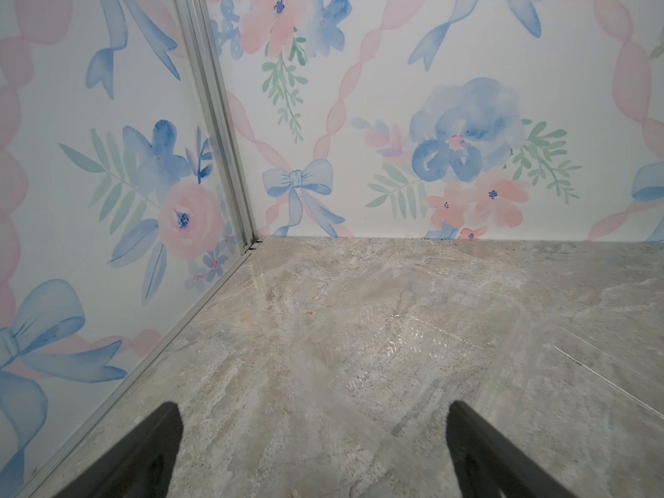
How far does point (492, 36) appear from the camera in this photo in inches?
14.92

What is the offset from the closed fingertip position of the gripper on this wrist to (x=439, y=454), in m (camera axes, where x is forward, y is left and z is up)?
(0.108, -0.083, -0.086)

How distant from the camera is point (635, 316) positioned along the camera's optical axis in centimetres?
29.8

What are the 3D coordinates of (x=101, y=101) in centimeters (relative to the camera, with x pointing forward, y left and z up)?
(29.9, 25.9, 15.6)

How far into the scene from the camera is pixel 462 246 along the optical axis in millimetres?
444

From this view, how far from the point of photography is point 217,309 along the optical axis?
1.191 ft

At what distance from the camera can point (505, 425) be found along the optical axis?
21.7 centimetres

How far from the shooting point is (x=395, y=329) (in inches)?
12.13

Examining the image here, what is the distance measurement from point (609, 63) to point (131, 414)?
647 millimetres

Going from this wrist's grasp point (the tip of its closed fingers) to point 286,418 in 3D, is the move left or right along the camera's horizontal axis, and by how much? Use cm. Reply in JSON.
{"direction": "left", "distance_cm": 3.3}

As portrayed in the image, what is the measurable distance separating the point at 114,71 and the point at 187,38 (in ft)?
0.481

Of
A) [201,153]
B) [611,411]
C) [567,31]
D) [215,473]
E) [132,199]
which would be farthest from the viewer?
[201,153]

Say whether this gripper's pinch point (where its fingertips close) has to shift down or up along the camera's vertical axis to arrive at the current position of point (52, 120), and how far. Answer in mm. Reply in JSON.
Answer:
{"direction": "up", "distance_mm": 169}

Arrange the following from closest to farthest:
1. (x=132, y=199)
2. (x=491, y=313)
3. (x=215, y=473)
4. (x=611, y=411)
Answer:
(x=215, y=473) < (x=611, y=411) < (x=491, y=313) < (x=132, y=199)

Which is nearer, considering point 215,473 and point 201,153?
point 215,473

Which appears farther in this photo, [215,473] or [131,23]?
[131,23]

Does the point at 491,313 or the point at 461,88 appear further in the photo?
the point at 461,88

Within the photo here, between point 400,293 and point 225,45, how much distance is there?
17.73 inches

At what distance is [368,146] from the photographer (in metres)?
0.469

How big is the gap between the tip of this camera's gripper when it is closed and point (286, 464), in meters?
0.148

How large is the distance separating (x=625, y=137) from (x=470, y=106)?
20.0cm

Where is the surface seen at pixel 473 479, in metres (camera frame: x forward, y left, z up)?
(0.083, -0.041, -0.063)

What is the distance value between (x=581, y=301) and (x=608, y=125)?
24.1 centimetres

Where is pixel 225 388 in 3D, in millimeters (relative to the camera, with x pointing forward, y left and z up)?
(261, 103, -126)

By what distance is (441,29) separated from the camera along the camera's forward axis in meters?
0.386

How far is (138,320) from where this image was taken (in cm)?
35.2

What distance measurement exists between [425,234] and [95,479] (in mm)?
508
